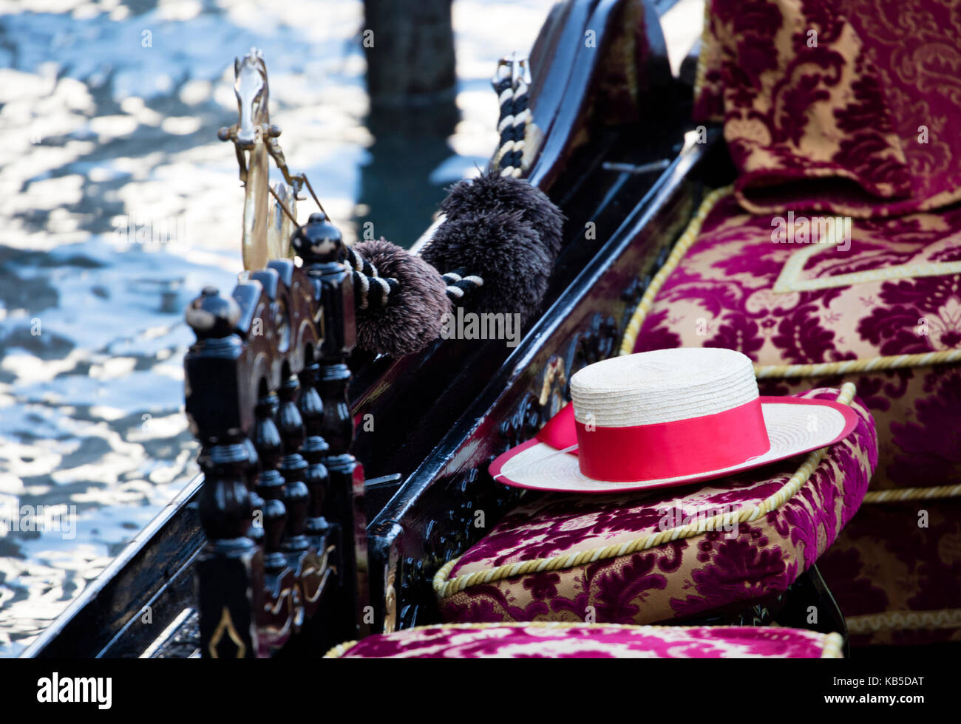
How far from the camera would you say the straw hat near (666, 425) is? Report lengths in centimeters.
Roughly 172 centimetres
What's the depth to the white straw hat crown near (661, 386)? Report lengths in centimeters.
Roughly 171 centimetres
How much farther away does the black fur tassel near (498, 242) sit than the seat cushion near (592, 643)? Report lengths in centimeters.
Roughly 45 centimetres
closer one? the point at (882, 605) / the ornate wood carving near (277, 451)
The ornate wood carving near (277, 451)
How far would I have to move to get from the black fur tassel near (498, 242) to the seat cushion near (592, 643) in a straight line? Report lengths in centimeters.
Roughly 57 centimetres
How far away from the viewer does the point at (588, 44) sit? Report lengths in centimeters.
Roughly 249 centimetres
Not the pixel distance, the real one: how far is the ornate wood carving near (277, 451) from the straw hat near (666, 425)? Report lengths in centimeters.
Roughly 46 centimetres
